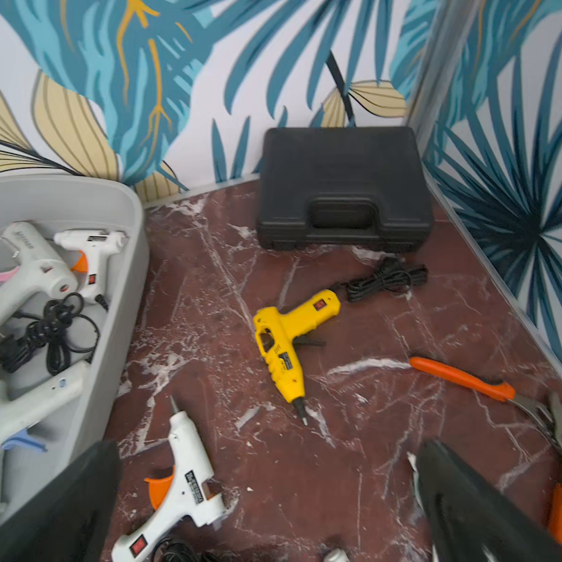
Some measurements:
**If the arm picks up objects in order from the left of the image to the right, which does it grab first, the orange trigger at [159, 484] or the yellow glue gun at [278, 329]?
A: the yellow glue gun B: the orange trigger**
B

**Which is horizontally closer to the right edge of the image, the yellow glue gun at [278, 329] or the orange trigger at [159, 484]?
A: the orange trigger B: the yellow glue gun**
B

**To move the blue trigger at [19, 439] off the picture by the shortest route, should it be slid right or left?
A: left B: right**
A

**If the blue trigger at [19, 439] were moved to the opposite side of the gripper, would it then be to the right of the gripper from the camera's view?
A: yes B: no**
A

